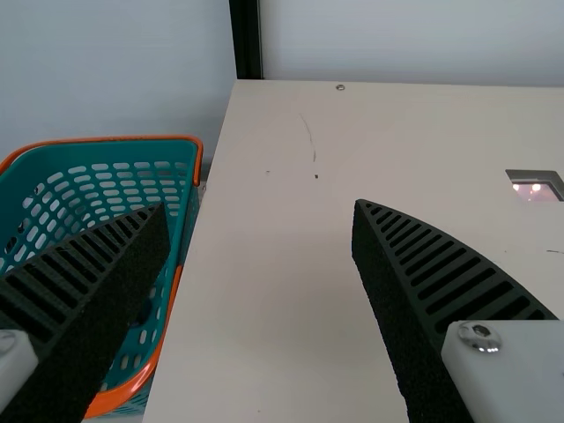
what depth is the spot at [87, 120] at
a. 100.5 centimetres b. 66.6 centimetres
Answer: b
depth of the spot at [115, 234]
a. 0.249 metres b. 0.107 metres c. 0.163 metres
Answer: b
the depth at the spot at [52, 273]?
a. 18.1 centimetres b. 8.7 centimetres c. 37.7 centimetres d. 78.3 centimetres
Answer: b
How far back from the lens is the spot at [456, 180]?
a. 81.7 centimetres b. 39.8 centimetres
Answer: b
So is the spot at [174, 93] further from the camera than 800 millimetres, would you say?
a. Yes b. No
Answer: b
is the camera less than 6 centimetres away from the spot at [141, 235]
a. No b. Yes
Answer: a
